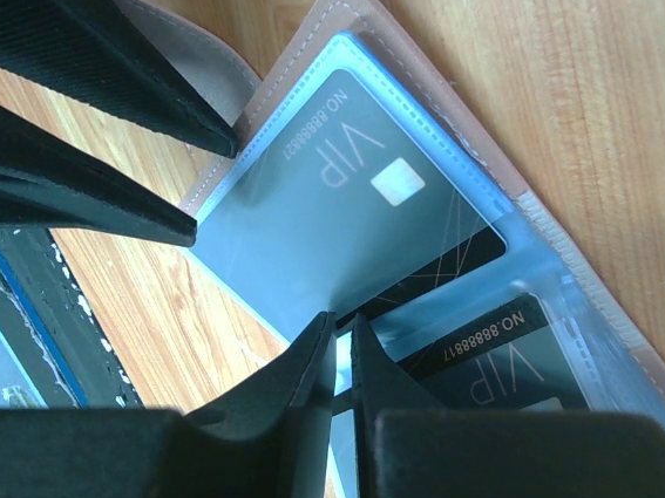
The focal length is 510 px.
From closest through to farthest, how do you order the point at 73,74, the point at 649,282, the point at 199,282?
1. the point at 649,282
2. the point at 73,74
3. the point at 199,282

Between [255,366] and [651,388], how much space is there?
0.14 m

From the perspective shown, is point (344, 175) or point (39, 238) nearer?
point (344, 175)

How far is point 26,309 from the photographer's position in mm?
292

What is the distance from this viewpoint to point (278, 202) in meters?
0.13

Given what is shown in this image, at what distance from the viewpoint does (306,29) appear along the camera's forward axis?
121mm

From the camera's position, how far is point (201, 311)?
199mm

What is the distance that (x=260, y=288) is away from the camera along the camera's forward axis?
0.508 feet

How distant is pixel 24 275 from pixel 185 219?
200mm

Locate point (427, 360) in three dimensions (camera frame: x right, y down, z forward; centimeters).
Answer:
(2.4, 2.8, 12.5)

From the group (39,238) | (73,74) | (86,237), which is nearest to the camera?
(73,74)

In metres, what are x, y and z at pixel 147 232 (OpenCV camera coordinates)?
(-0.045, -0.004, 0.126)

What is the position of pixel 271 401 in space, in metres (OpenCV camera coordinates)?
(-0.010, 0.025, 0.082)

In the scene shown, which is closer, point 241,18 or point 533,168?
point 533,168

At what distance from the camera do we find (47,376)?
1.047ft

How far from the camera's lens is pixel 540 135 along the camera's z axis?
0.333 ft

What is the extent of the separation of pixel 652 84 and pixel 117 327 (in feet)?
0.77

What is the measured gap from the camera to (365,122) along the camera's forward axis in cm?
10.8

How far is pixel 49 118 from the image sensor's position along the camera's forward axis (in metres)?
0.20

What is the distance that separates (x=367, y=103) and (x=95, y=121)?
0.12m

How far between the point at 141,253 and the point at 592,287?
0.17 meters

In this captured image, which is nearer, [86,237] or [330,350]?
[330,350]

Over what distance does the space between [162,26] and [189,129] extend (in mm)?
29
